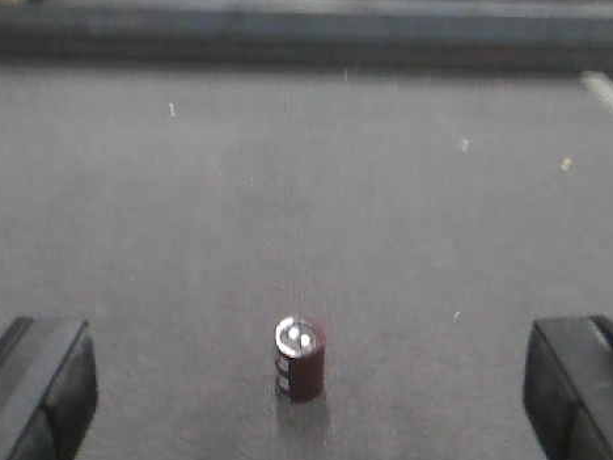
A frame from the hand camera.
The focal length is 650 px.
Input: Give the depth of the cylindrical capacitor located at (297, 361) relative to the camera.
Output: around 385 mm
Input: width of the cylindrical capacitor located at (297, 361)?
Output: around 30 mm
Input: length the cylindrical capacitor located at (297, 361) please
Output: around 52 mm
